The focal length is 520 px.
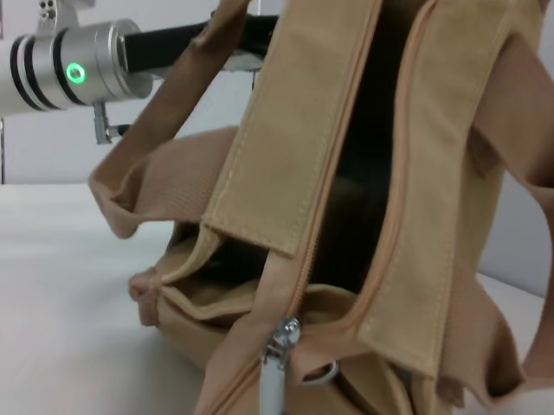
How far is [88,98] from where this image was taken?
1.131 feet

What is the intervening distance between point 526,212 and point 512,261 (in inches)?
2.10

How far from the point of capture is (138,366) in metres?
0.33

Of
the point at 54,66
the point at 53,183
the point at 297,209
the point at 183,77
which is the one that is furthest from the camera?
the point at 53,183

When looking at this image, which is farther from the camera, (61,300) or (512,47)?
(61,300)

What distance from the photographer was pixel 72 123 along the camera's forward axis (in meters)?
0.82

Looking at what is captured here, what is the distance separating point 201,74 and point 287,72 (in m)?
0.08

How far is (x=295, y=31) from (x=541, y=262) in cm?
43.6

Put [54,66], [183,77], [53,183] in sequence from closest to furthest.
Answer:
1. [183,77]
2. [54,66]
3. [53,183]

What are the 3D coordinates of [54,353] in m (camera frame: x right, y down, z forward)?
(-0.145, 0.092, 0.336)

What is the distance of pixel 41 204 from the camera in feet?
2.21

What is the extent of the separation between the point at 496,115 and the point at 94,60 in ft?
0.77

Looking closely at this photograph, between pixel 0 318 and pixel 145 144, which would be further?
pixel 0 318

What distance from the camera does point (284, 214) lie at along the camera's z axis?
0.18 m

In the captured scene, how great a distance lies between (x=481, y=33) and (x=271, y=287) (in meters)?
0.13

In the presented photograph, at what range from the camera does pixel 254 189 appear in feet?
0.60

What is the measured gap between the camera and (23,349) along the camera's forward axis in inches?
13.26

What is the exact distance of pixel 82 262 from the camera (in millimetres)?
491

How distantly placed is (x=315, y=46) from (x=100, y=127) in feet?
0.71

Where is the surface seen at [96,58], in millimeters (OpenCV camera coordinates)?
(-114, -92, 323)

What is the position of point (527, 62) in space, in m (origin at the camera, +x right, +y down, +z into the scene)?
(0.102, -0.061, 0.221)

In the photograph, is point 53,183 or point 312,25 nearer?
point 312,25

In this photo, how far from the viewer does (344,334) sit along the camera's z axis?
168 millimetres
